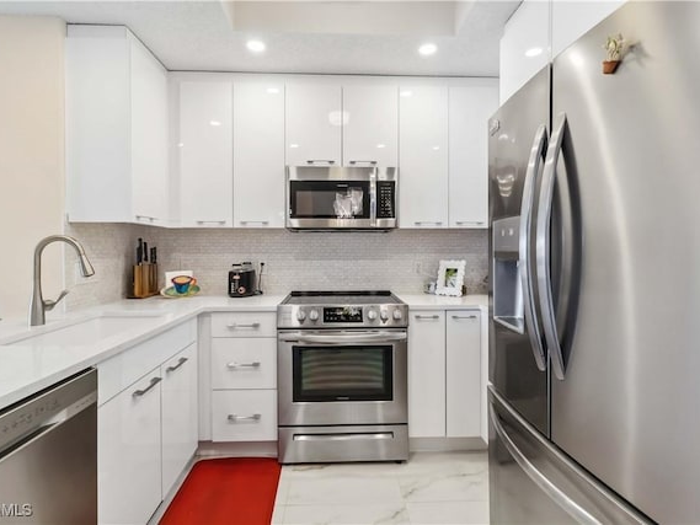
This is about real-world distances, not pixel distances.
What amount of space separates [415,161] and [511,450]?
78.5 inches

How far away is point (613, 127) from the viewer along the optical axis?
0.79 metres

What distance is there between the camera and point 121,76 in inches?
82.7

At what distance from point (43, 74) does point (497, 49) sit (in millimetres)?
2514

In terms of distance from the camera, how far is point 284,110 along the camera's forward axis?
2666mm

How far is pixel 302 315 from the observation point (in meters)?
2.33

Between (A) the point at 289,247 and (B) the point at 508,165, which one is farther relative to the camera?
(A) the point at 289,247

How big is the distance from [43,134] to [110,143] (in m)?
0.29

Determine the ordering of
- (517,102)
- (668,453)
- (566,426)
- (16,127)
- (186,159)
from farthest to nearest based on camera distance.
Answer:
(186,159)
(16,127)
(517,102)
(566,426)
(668,453)

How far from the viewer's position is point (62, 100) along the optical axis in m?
2.01

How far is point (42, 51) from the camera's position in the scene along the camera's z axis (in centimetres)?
196

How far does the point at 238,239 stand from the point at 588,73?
8.30 ft

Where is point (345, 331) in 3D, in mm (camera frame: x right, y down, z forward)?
(-31, 417, 2351)

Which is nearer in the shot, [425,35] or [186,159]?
[425,35]

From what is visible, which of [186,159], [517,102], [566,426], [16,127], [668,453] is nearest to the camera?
[668,453]

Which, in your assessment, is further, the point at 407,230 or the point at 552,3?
the point at 407,230

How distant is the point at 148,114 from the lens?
2.33 m

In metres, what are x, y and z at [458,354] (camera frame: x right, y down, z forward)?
(0.68, 0.58, 2.45)

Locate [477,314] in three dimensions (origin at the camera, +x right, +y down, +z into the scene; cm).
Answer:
(80, 32, 246)

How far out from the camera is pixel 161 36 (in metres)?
2.18

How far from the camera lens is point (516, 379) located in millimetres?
1211

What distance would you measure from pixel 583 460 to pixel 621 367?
0.27 metres

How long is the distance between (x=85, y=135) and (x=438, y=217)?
221 cm
